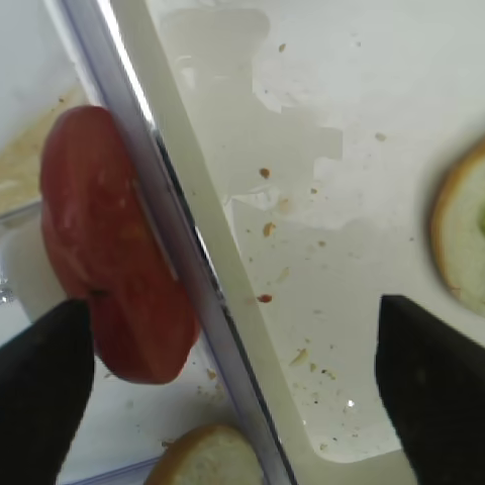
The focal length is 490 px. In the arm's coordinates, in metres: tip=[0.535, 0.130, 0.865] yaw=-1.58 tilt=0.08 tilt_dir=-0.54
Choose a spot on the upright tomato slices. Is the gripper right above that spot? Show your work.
Upright tomato slices: at (110, 263)
Spot straight below the gripper: (225, 228)
Offset right in the image ≈ -0.034 m
Offset up in the image ≈ 0.010 m, after correcting for the viewing angle (in raw pixels, the point is below the landing spot)
Image right, in the arm's axes = (cos(yaw), sin(yaw)) = (cos(-1.58), sin(-1.58)) = (-0.009, -1.000)
Image up, in the arm's axes = (-sin(yaw), cos(yaw)) = (1.000, -0.009)
Move = offset right × image right + offset up × image up = -0.034 × (-0.009, -1.000) + 0.010 × (1.000, -0.009) = (0.010, 0.034) m
Target = tip + move = (0.535, 0.130) + (0.010, 0.034) = (0.545, 0.164) m
Distance to move = √(0.010² + 0.034²) = 0.035 m
Lined up (within 0.02 m)? 0.035 ≥ 0.02, so no
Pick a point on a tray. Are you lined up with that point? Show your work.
Tray: at (312, 202)
Spot straight below the gripper: (225, 228)
Offset right in the image ≈ 0.035 m
Offset up in the image ≈ 0.011 m
Image right, in the arm's axes = (cos(yaw), sin(yaw)) = (cos(-1.58), sin(-1.58)) = (-0.009, -1.000)
Image up, in the arm's axes = (-sin(yaw), cos(yaw)) = (1.000, -0.009)
Move = offset right × image right + offset up × image up = 0.035 × (-0.009, -1.000) + 0.011 × (1.000, -0.009) = (0.011, -0.035) m
Target = tip + move = (0.535, 0.130) + (0.011, -0.035) = (0.546, 0.095) m
Distance to move = √(0.011² + (-0.035)²) = 0.037 m
Lined up (within 0.02 m)? 0.037 ≥ 0.02, so no
